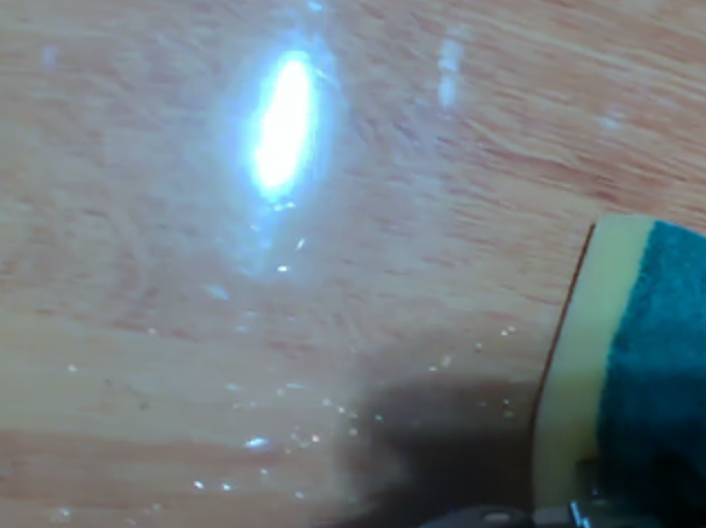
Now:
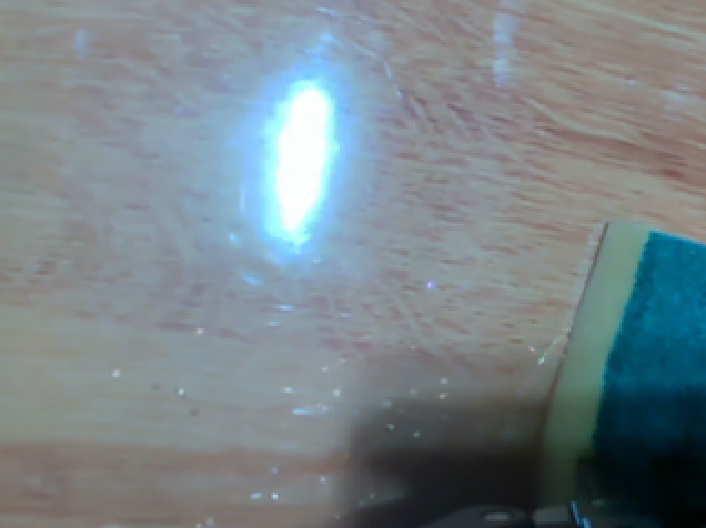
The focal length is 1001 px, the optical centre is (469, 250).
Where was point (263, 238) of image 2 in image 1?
[216, 245]
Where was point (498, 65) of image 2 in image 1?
[444, 89]
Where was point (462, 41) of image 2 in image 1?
[410, 65]
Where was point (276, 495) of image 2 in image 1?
[228, 486]
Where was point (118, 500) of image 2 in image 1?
[72, 486]
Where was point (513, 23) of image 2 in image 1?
[460, 50]
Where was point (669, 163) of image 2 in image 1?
[602, 185]
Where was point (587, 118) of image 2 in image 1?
[526, 141]
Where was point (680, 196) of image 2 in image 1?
[611, 217]
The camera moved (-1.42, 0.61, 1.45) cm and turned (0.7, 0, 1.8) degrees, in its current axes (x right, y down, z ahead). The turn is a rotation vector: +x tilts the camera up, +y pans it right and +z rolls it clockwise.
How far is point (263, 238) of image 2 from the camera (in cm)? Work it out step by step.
Match in image 1: (216, 245)
Lens distortion: small
Corrected for the turn = (216, 245) rotated by (-0.7, 0, -1.8) degrees = (216, 265)
Shift in x = 216 − 263 = -47 px
Pixels from centre = 216 − 469 = -253 px
Depth = (focal length × move right − pixels from centre × move ahead) ÷ shift = (1001 × (-1.42) − (-253) × 1.45) ÷ (-47) = (-1421.42 − (-366.85)) ÷ (-47) = -1054.57 ÷ (-47) = 22.4 cm
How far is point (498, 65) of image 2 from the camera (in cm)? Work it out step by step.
Match in image 1: (444, 89)
Lens distortion: small
Corrected for the turn = (444, 89) rotated by (-0.7, 0, -1.8) degrees = (439, 102)
Shift in x = 439 − 498 = -59 px
Pixels from centre = 439 − 469 = -30 px
Depth = (focal length × move right − pixels from centre × move ahead) ÷ shift = (1001 × (-1.42) − (-30) × 1.45) ÷ (-59) = (-1421.42 − (-43.5)) ÷ (-59) = -1377.92 ÷ (-59) = 23.4 cm
